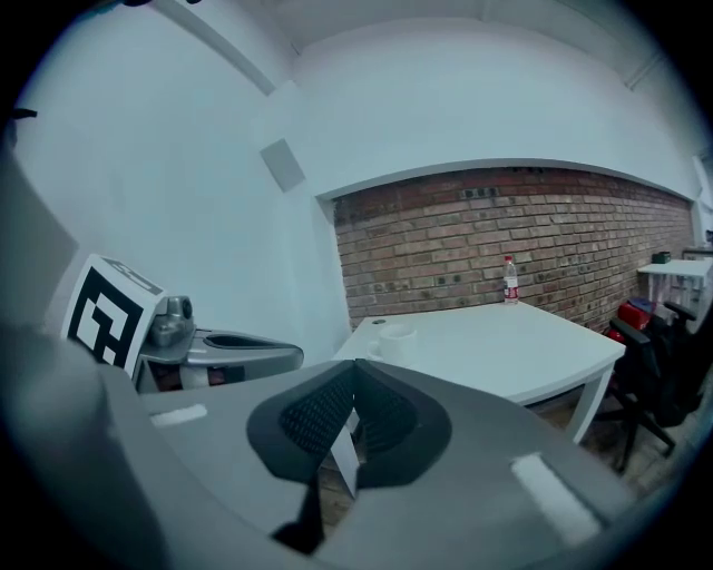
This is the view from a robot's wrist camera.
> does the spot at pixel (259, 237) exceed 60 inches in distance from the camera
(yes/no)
No
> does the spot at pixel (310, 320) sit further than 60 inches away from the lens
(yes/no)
No
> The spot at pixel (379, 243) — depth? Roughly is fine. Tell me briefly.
Roughly 34 inches.
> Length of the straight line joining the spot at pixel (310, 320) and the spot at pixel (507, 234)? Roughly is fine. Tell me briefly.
About 42 inches apart.
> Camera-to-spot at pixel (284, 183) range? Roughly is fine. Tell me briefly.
It's 29 inches away.
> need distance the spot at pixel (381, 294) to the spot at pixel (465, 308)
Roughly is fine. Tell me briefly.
17 inches or so.
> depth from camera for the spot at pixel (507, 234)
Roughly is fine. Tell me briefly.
Looks like 26 inches.
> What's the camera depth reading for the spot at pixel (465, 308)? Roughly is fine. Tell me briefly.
Somewhere near 29 inches.
